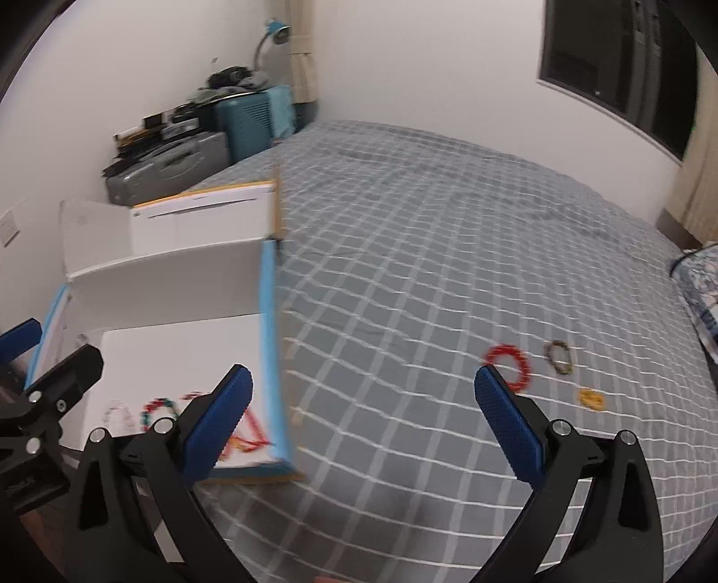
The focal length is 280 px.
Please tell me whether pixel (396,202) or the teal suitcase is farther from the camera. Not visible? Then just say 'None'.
The teal suitcase.
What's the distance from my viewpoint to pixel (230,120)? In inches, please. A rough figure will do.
Approximately 31 inches.
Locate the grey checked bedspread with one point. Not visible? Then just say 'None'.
(426,250)
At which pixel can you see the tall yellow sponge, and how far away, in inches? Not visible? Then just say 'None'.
None
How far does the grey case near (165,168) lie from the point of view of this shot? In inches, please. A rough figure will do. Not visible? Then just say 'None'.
Approximately 25 inches.
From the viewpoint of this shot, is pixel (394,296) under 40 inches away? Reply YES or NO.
YES.
